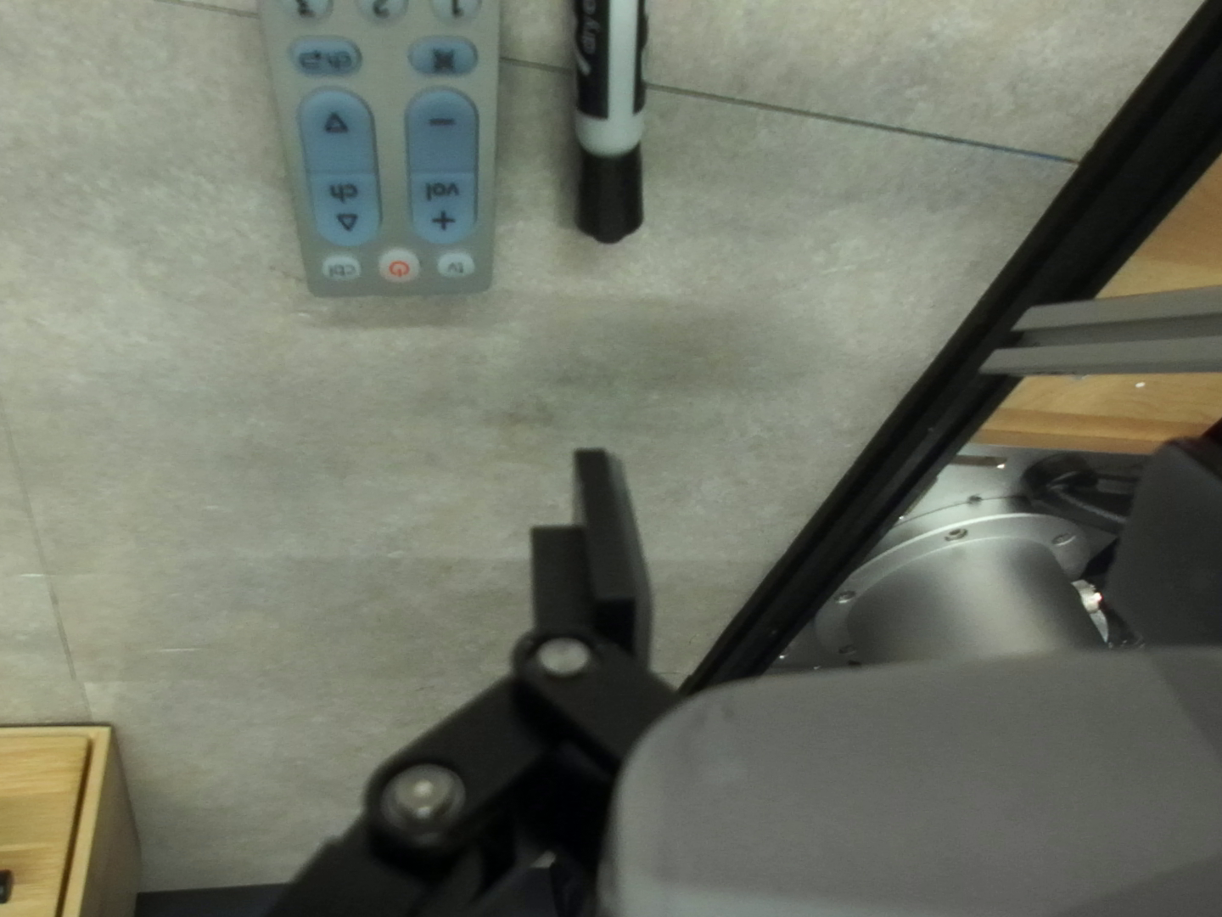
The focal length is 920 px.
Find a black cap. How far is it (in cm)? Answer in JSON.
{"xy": [610, 173], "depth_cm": 22.1}
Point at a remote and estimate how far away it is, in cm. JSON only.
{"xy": [383, 64], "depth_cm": 18.6}
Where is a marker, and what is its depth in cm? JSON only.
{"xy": [615, 93], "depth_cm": 20.3}
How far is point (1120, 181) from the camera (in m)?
0.235
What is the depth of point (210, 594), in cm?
36.5
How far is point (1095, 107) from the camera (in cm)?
24.1
